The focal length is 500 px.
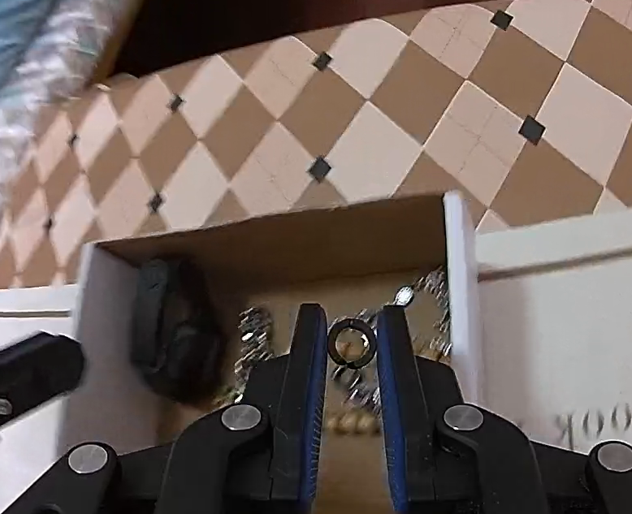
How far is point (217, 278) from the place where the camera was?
0.260 m

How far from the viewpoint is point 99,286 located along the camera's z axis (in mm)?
238

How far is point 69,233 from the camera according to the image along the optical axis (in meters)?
0.360

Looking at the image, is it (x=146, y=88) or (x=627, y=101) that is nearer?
(x=627, y=101)

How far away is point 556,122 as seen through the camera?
9.32 inches

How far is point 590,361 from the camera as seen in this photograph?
194mm

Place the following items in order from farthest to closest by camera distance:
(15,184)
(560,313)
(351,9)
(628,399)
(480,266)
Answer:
(351,9) → (15,184) → (480,266) → (560,313) → (628,399)

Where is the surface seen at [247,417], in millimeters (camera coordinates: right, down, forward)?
(-12, 27, 81)

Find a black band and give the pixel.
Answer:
(172,331)

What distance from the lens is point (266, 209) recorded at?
29.1cm

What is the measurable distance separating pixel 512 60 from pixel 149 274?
0.231 m

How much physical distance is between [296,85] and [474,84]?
11.7 centimetres

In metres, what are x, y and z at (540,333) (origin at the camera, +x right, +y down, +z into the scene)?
(0.100, 0.036, 0.208)

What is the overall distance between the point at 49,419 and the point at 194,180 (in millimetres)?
199

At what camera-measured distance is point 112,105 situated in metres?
0.397

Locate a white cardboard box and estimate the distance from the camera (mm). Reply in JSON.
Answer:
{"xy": [461, 282], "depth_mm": 159}

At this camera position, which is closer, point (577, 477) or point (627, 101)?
point (577, 477)

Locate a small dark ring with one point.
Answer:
(352, 341)

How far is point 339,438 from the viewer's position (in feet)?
0.744

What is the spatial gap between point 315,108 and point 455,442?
0.856ft
